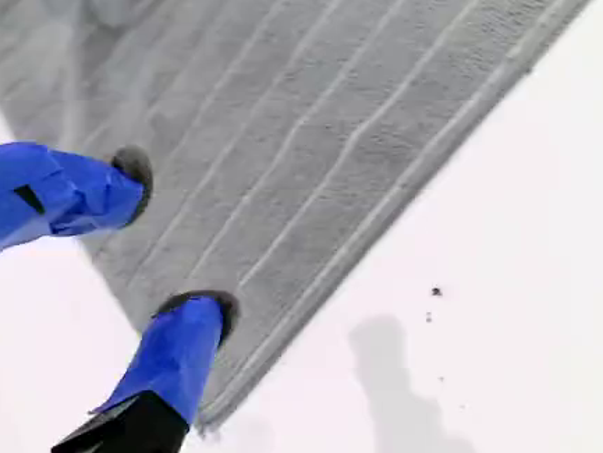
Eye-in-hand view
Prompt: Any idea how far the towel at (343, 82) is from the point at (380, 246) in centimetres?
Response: 6.6 cm

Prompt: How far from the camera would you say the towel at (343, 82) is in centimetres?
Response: 24.0 cm

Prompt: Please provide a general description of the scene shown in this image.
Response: A gripper with two fingers wrapped in blue material is positioned over a grey cloth. The cloth lies on a plain white surface, and a few small dark specks are scattered on that surface to the right. A faint shadow is also visible near the bottom of the image.

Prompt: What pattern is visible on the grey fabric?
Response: Roughly parallel, lighter stripes

